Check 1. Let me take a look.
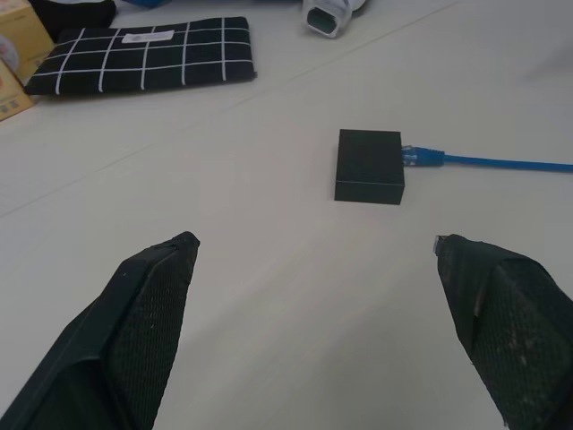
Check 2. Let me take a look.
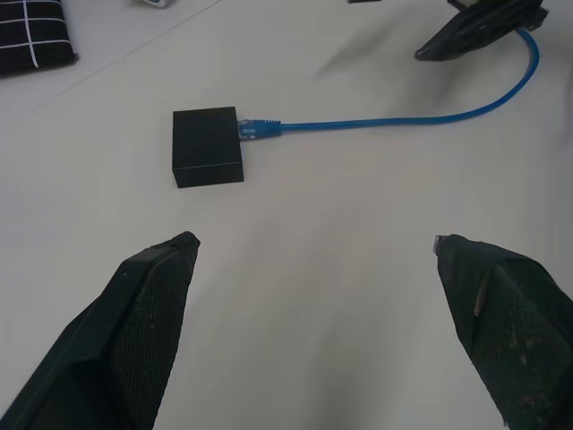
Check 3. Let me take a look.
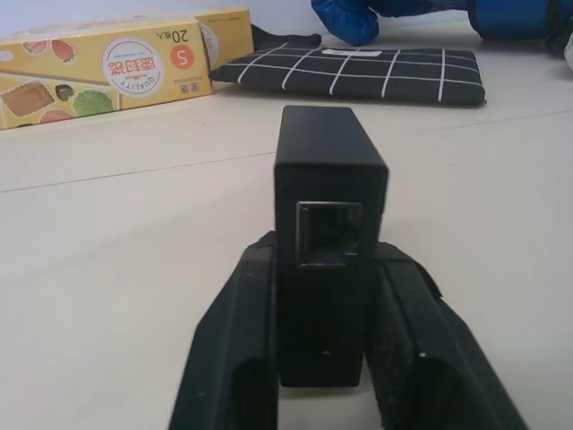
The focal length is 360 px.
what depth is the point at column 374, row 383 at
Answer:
Depth: 3.0 inches.
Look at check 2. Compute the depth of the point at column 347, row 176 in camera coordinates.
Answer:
About 9.4 inches.
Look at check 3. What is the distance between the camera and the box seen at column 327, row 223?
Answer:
Looks like 2.7 inches.
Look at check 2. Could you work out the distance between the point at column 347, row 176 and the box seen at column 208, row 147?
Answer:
About 3.6 inches, straight-line.
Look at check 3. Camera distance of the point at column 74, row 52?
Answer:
Roughly 10.8 inches from the viewpoint.
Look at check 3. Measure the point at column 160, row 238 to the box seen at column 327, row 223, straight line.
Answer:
About 3.9 inches.
